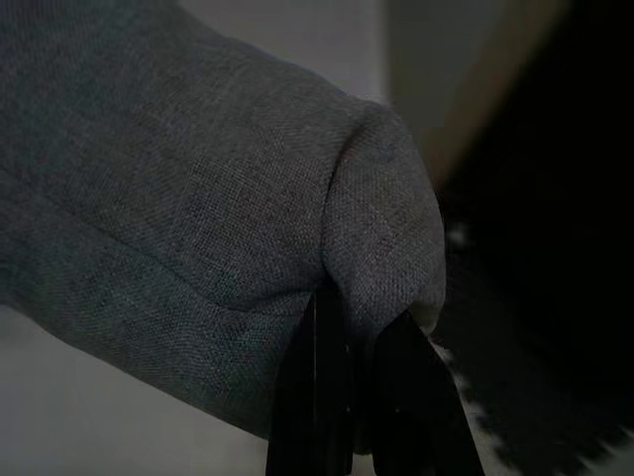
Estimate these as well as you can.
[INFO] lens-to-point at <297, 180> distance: 92mm
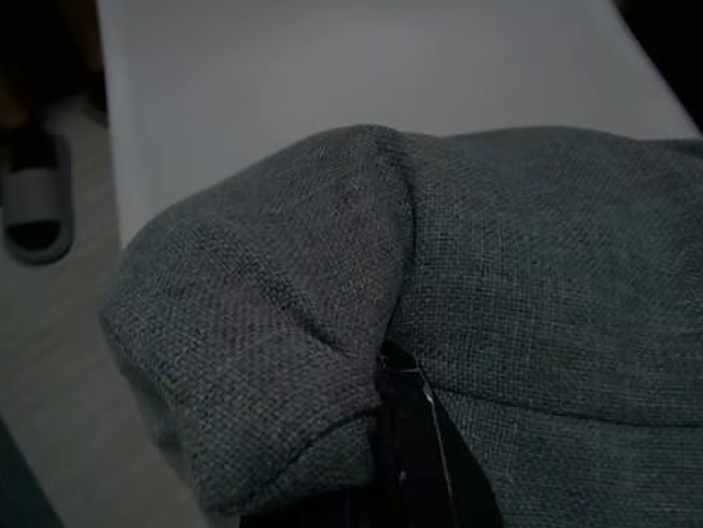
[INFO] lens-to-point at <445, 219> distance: 111mm
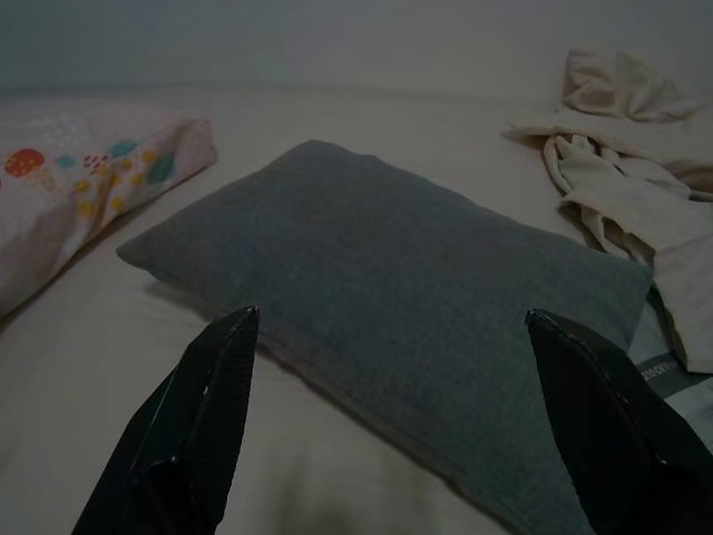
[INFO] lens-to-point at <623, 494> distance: 73mm
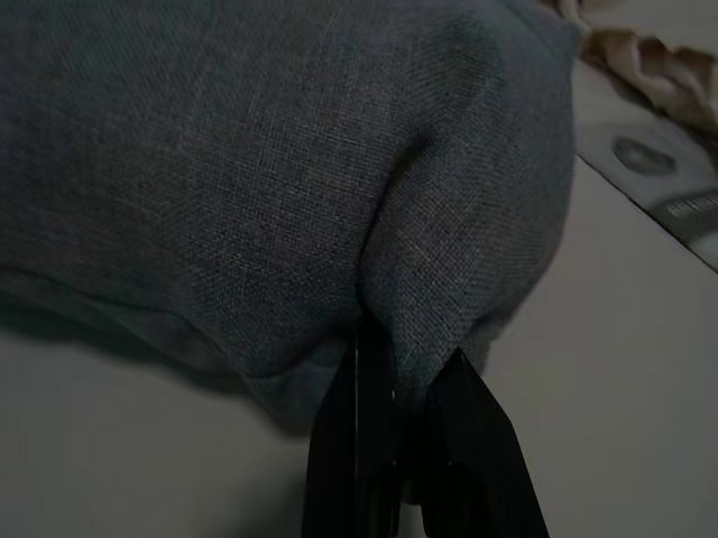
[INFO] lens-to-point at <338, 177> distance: 85mm
